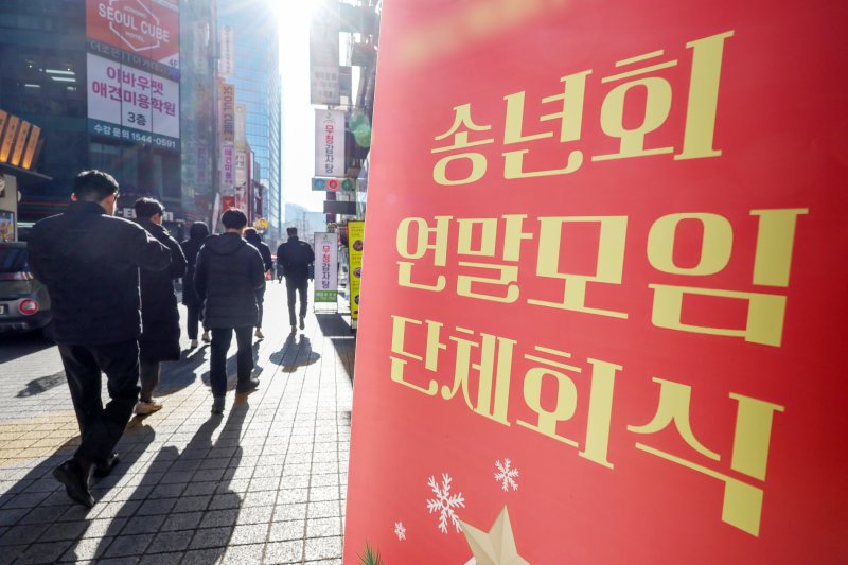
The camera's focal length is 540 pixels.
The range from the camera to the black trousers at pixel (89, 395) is 3.03 metres.
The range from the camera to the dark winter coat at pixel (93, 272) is 2.91 metres.
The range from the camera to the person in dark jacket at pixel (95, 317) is 2.90 metres.
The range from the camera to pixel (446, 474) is 1.64 metres.
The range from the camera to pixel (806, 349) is 1.12 metres.
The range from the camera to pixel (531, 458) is 1.47 metres.
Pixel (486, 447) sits 1.56 metres from the camera.
